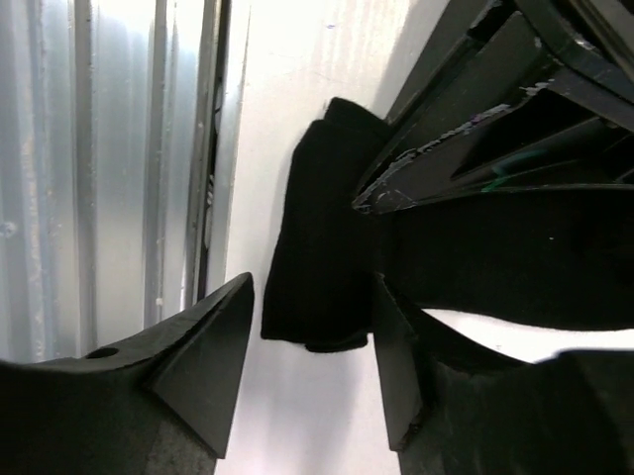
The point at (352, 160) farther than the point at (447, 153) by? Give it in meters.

About 0.030 m

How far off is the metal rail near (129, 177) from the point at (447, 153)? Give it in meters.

About 0.127 m

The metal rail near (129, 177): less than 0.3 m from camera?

Yep

